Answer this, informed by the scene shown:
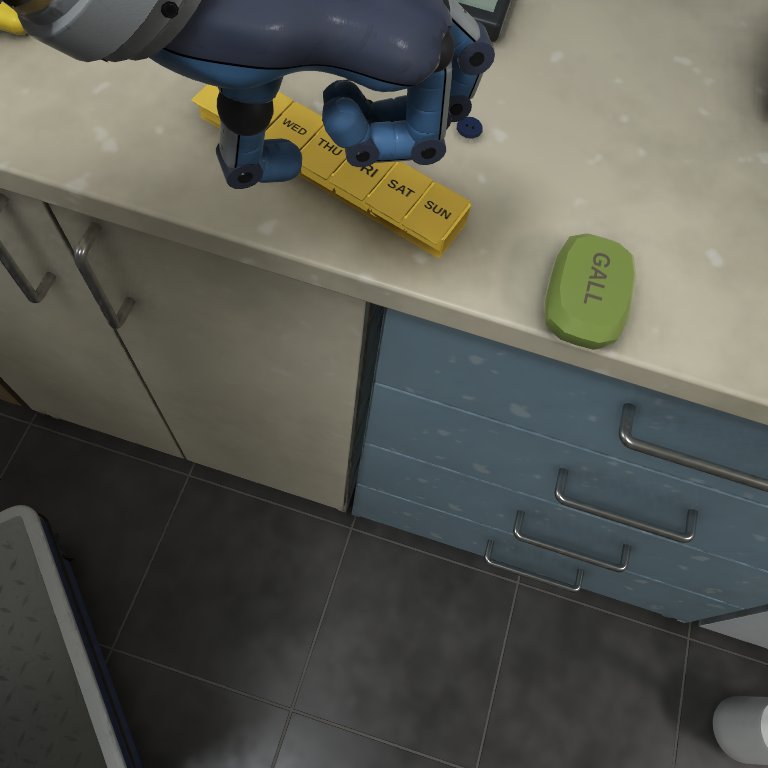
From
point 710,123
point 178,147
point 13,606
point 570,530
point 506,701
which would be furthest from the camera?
point 506,701

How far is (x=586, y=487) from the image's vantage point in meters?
0.79

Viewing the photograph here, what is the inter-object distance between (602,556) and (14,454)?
1.00 meters

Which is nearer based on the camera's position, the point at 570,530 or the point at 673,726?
the point at 570,530

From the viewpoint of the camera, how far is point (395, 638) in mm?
1198

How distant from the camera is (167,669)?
1151 millimetres

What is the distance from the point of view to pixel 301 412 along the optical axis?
2.774 feet

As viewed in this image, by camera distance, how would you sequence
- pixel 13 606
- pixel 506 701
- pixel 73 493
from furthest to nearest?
pixel 73 493 → pixel 506 701 → pixel 13 606

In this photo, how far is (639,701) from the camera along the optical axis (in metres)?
1.19

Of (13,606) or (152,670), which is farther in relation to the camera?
(152,670)

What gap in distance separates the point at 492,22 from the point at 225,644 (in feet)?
3.25

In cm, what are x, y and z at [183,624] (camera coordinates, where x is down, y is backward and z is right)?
(39.3, -118.0, -32.8)

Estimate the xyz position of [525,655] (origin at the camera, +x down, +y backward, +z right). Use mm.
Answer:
(453, -1203, 236)

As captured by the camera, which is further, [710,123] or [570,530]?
[570,530]

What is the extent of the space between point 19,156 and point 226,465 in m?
0.71

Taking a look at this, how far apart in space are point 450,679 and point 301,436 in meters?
0.53

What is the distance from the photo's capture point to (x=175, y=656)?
1160 millimetres

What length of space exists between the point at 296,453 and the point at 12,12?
0.61m

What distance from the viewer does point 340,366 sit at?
701mm

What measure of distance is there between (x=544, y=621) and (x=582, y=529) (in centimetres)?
38.4

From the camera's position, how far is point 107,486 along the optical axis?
4.142 feet

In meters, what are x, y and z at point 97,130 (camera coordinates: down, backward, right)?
(-0.186, -0.528, -0.210)

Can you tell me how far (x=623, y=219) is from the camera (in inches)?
21.00
